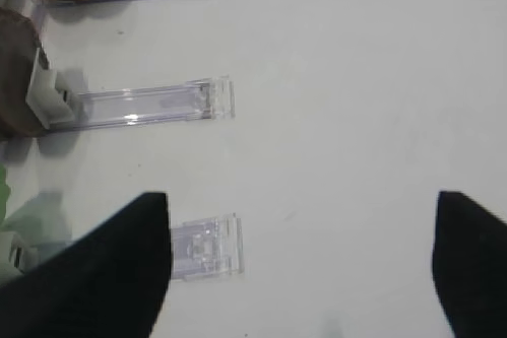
Query: How far does the meat patties near (x=6, y=86) sit from the gripper fingertips? Give it in millimeters. No need to be exact. Number only.
Result: 245
